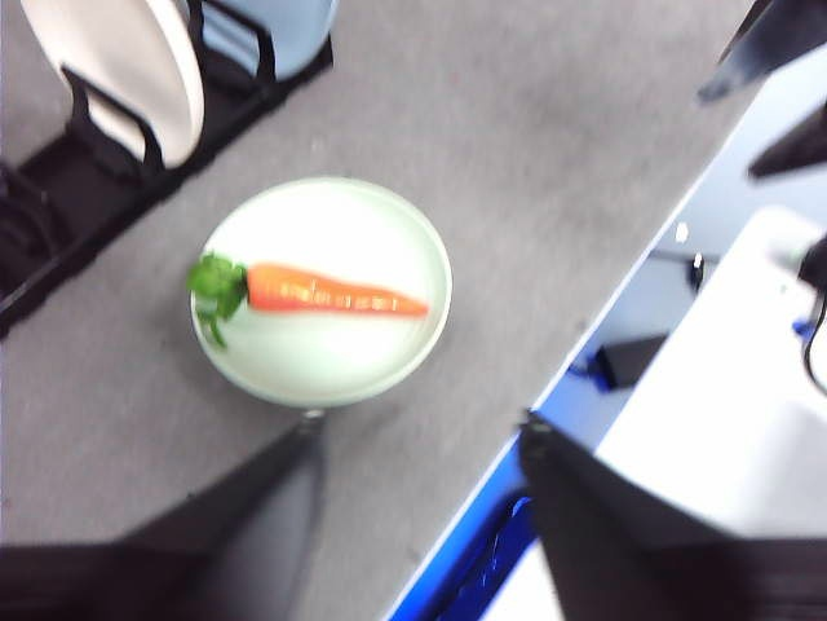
<question>Splitting the photo down the middle, which half would be wrong to throw away if the carrot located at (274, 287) is needed, right or left?</question>
<answer>Left</answer>
<question>Could the gripper sweep through the whole left half of the photo and hit the carrot?</question>
<answer>Yes</answer>
